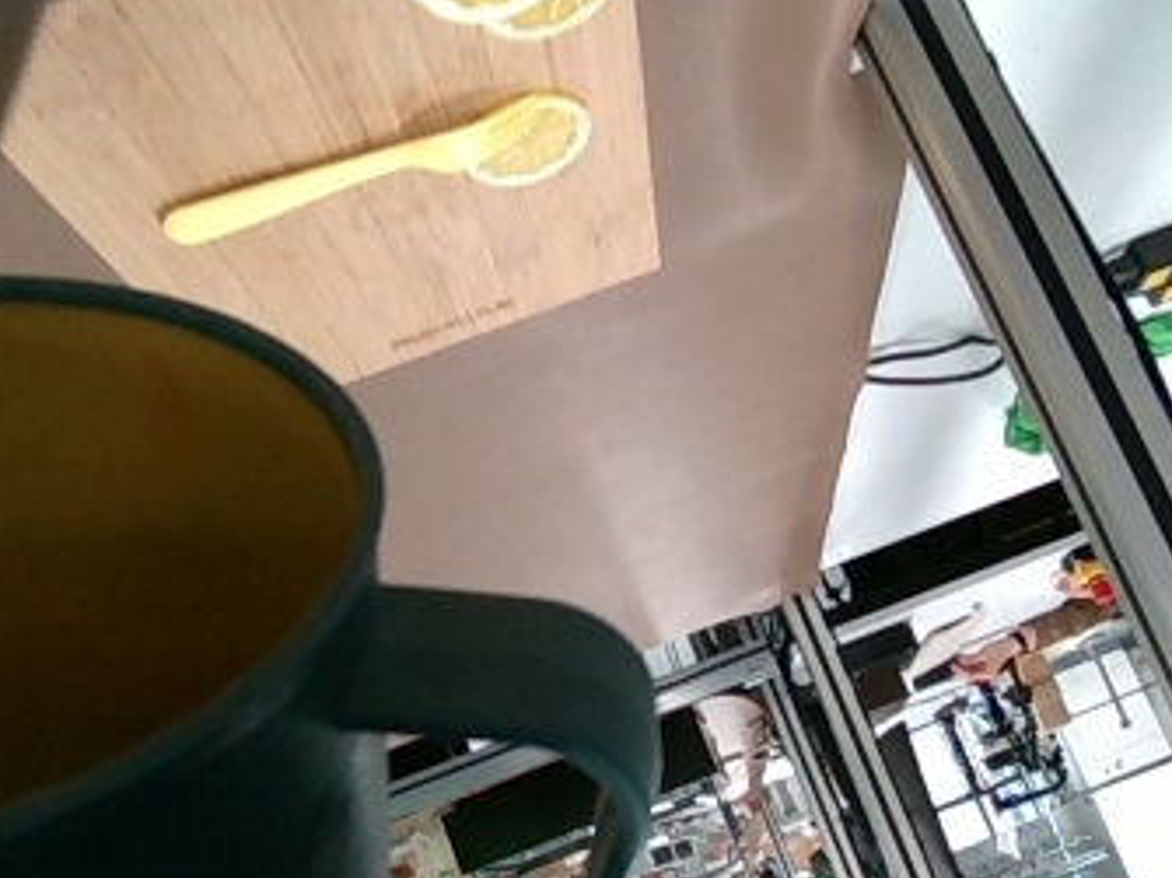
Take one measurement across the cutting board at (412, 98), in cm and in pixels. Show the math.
Physical span ≈ 23.5 cm
Opposite edges: (72, 221), (635, 18)
Apparent span = √((635 − 72)² + (221 − 18)²) = 598 px
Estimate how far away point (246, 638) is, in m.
0.154
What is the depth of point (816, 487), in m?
1.358
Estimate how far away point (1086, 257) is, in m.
0.561
